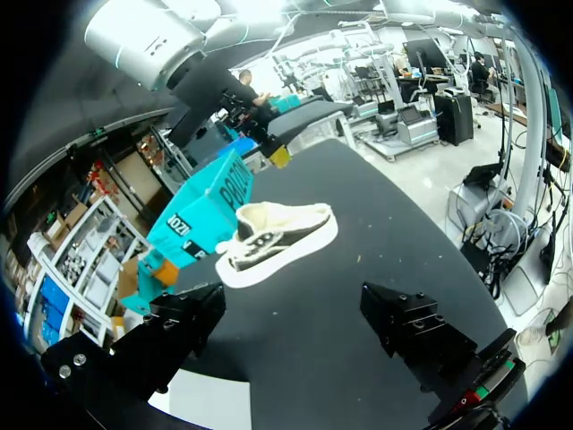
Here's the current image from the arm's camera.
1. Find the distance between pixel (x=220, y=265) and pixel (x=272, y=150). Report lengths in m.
About 0.264 metres
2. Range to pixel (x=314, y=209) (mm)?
About 371 millimetres
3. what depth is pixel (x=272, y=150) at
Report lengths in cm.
About 21.1 centimetres
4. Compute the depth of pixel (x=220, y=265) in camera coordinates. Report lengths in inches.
About 14.3 inches
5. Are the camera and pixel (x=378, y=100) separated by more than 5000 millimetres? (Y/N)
N
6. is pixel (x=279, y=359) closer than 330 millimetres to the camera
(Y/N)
Y
